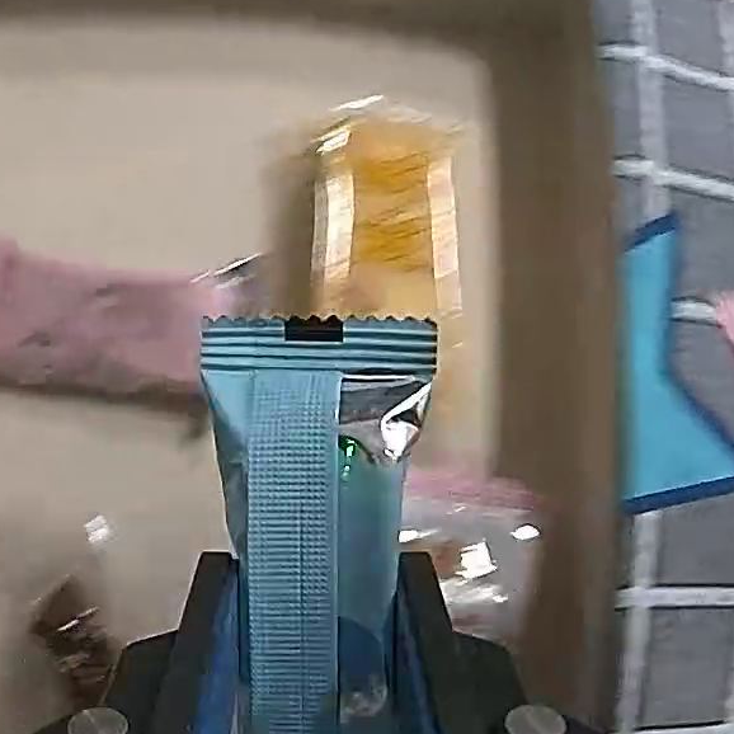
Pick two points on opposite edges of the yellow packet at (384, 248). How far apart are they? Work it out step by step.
True size ~ 3.7 cm
Endpoints: (312, 247), (457, 251)
Apparent size = sqrt((457 - 312)**2 + (251 - 247)**2) = 145 px
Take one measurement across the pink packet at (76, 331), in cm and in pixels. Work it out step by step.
True size ~ 3.3 cm
Endpoints: (70, 397), (84, 264)
Apparent size = sqrt((84 - 70)**2 + (397 - 264)**2) = 134 px
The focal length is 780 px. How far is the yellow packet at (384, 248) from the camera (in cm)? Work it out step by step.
Distance from the camera = focal length * true size / apparent size = 780 * 3.7 / 145 = 19.9 cm
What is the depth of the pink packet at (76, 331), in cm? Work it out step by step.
Distance from the camera = focal length * true size / apparent size = 780 * 3.3 / 134 = 19.2 cm
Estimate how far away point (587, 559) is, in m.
0.173
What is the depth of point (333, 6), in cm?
21.1
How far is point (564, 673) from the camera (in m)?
0.173
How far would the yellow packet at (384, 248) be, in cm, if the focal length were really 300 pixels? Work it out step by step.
Distance from the camera = focal length * true size / apparent size = 300 * 3.7 / 145 = 7.7 cm
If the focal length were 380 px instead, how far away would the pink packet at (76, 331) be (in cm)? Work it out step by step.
Distance from the camera = focal length * true size / apparent size = 380 * 3.3 / 134 = 9.4 cm
